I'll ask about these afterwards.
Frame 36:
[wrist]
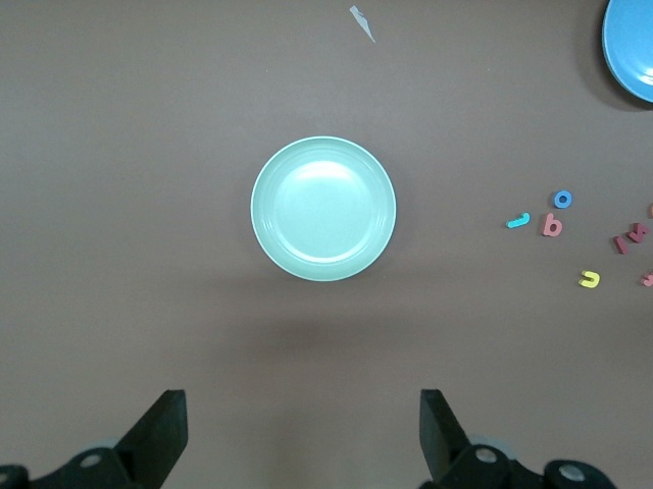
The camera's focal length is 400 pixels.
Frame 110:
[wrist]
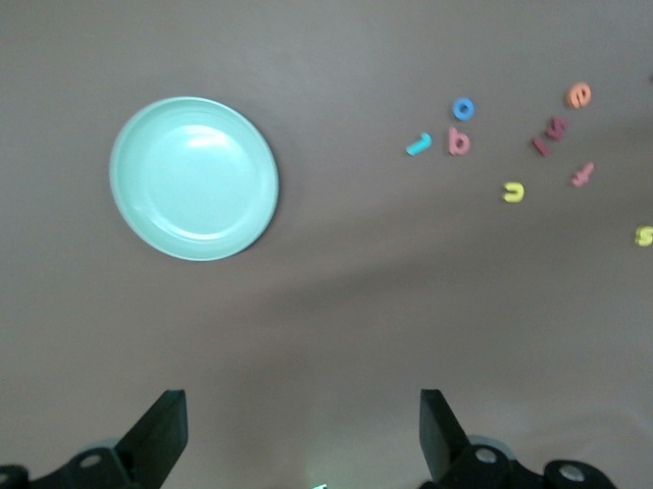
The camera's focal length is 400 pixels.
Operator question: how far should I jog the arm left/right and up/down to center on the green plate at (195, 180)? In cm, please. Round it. left: 16 cm and up: 12 cm
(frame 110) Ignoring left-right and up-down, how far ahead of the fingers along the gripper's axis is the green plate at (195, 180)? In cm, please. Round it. 34 cm
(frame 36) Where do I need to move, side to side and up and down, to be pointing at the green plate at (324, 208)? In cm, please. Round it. right: 0 cm and up: 8 cm
